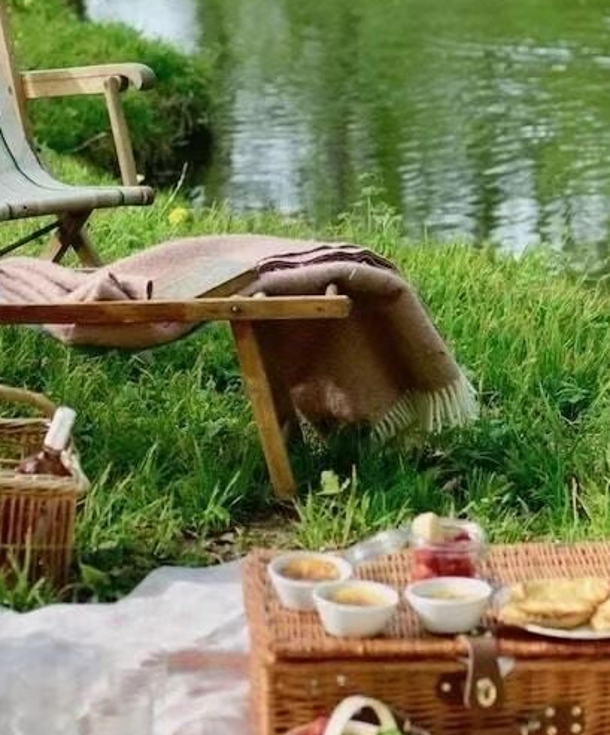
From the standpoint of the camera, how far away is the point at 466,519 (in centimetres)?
442

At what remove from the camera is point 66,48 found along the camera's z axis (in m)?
10.2

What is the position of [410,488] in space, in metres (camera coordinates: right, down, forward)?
(0.21, 0.24, 4.55)

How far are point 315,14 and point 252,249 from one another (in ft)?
30.4

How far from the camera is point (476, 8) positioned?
14001 millimetres

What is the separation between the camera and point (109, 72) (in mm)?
5742

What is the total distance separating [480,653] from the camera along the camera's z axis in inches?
130

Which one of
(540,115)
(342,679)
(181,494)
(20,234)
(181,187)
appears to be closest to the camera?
(342,679)

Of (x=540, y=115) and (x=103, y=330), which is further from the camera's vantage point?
(x=540, y=115)

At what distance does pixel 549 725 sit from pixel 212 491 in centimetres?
135

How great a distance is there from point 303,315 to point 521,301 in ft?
5.65

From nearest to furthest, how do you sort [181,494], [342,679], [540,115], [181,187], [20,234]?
[342,679], [181,494], [20,234], [181,187], [540,115]

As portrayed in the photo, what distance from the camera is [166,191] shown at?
9.09 m

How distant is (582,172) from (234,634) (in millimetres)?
6385

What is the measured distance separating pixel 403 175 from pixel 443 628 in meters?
6.56

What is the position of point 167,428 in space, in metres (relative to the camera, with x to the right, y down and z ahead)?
(-0.29, 0.13, 4.83)

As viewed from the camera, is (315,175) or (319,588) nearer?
(319,588)

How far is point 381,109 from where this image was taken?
438 inches

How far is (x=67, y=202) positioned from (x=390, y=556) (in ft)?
6.69

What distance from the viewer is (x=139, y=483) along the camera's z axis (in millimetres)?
4555

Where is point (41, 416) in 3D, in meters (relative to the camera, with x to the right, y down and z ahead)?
(-0.53, 0.10, 4.60)

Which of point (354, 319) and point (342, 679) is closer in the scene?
point (342, 679)

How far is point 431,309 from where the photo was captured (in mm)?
5940
